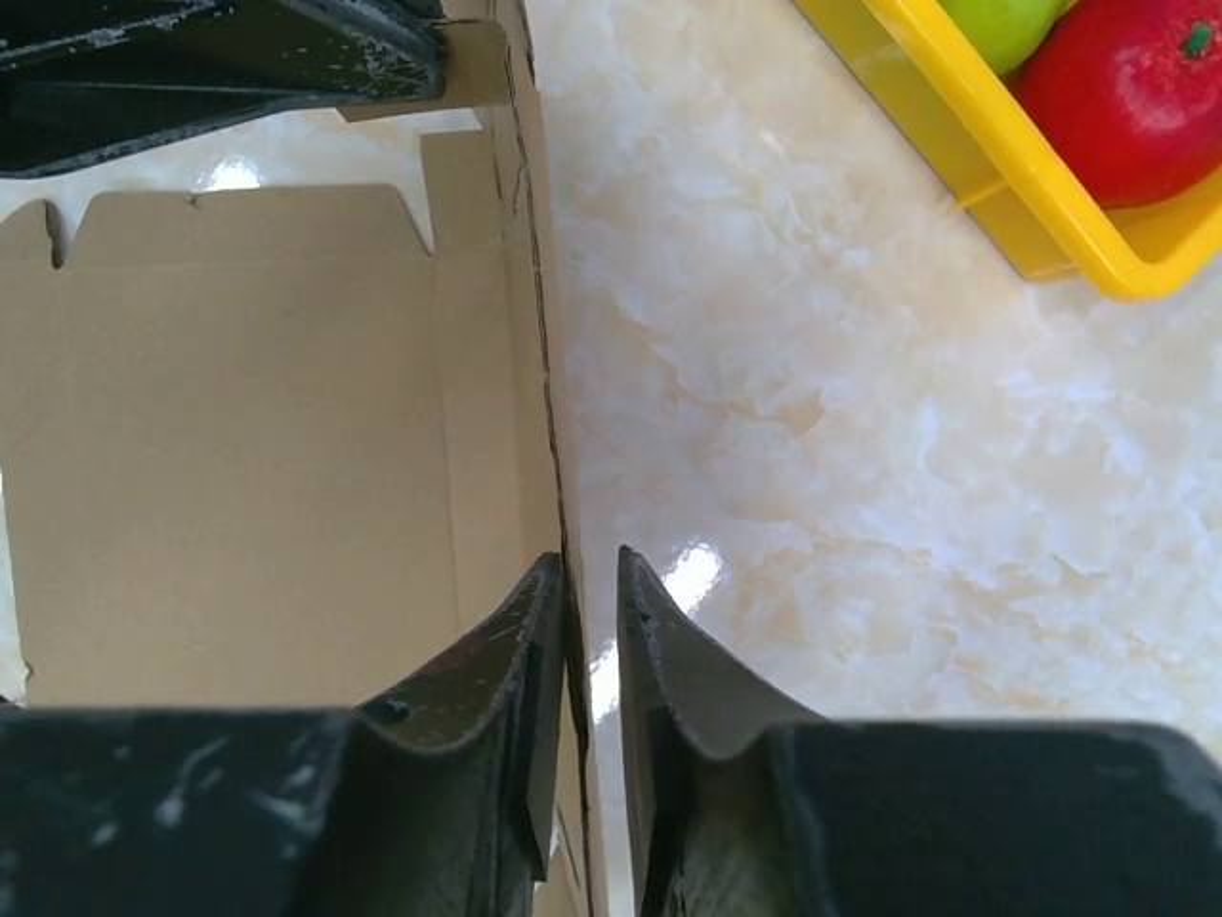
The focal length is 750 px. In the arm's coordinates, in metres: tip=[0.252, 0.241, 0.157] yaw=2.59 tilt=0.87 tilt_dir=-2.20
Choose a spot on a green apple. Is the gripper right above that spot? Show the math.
Green apple: at (1003, 29)
Where the gripper would land: (560, 514)
Gap right in the picture ≈ 0.140 m
Gap up in the picture ≈ 0.162 m
Picture right, in the arm's axes = (cos(yaw), sin(yaw)) = (cos(2.59), sin(2.59)) = (-0.852, 0.524)
Picture up, in the arm's axes = (-sin(yaw), cos(yaw)) = (-0.524, -0.852)
Move = gap right × picture right + gap up × picture up = 0.140 × (-0.852, 0.524) + 0.162 × (-0.524, -0.852) = (-0.204, -0.065) m
Goal = tip + move = (0.252, 0.241) + (-0.204, -0.065) = (0.048, 0.176) m
Distance to move = √((-0.204)² + (-0.065)²) = 0.214 m
Lined up (within 0.02 m)? 0.214 ≥ 0.02, so no
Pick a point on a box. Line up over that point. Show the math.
Box: at (281, 444)
Where the gripper would land: (560, 514)
Gap right in the picture ≈ -0.105 m
Gap up in the picture ≈ 0.026 m
Picture right, in the arm's axes = (cos(yaw), sin(yaw)) = (cos(2.59), sin(2.59)) = (-0.852, 0.524)
Picture up, in the arm's axes = (-sin(yaw), cos(yaw)) = (-0.524, -0.852)
Move = gap right × picture right + gap up × picture up = -0.105 × (-0.852, 0.524) + 0.026 × (-0.524, -0.852) = (0.076, -0.077) m
Goal = tip + move = (0.252, 0.241) + (0.076, -0.077) = (0.328, 0.164) m
Distance to move = √(0.076² + (-0.077)²) = 0.108 m
Already lined up (within 0.02 m)? 0.108 ≥ 0.02, so no
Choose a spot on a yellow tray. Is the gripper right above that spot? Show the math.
Yellow tray: at (902, 46)
Where the gripper would land: (560, 514)
Gap right in the picture ≈ 0.106 m
Gap up in the picture ≈ 0.156 m
Picture right, in the arm's axes = (cos(yaw), sin(yaw)) = (cos(2.59), sin(2.59)) = (-0.852, 0.524)
Picture up, in the arm's axes = (-sin(yaw), cos(yaw)) = (-0.524, -0.852)
Move = gap right × picture right + gap up × picture up = 0.106 × (-0.852, 0.524) + 0.156 × (-0.524, -0.852) = (-0.172, -0.077) m
Goal = tip + move = (0.252, 0.241) + (-0.172, -0.077) = (0.080, 0.164) m
Distance to move = √((-0.172)² + (-0.077)²) = 0.188 m
Lined up (within 0.02 m)? 0.188 ≥ 0.02, so no
